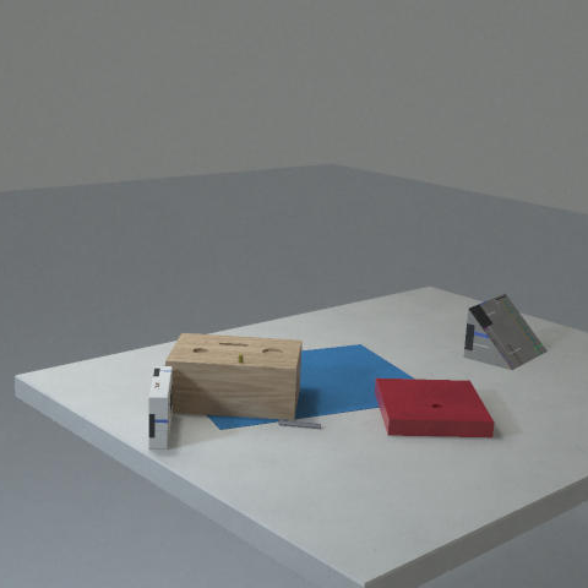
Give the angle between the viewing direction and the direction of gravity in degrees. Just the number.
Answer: 75
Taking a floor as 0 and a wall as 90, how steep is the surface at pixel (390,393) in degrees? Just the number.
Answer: 0
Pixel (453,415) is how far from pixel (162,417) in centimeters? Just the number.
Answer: 32
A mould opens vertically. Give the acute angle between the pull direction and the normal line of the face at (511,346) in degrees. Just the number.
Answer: 44
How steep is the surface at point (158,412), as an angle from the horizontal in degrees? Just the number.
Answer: 90
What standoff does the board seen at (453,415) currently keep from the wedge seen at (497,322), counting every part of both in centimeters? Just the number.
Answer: 12
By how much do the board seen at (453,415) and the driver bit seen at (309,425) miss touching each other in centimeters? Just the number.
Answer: 7
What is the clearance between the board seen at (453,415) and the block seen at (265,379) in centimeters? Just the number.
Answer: 9
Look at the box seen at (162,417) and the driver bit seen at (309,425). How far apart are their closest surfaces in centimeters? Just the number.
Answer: 12
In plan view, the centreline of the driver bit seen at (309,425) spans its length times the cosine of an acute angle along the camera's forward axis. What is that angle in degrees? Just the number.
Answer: 83
